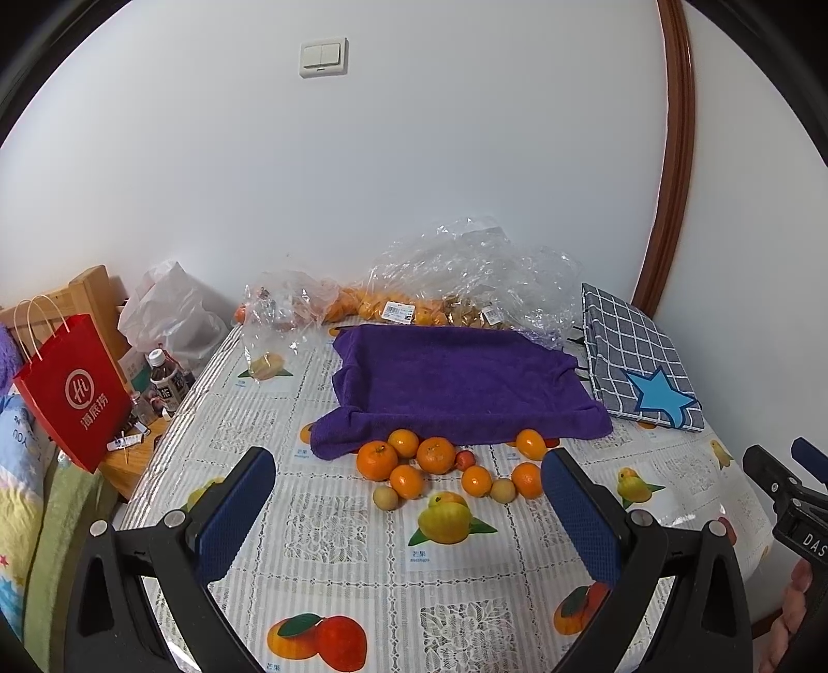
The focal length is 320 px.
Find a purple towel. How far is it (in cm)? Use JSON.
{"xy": [461, 384], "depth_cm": 45.4}
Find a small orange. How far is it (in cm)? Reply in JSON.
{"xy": [378, 458], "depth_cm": 30.5}
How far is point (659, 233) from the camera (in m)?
0.56
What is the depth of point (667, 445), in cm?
35.4
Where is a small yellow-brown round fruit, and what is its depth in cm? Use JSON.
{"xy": [386, 498], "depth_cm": 28.4}
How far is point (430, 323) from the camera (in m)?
0.58
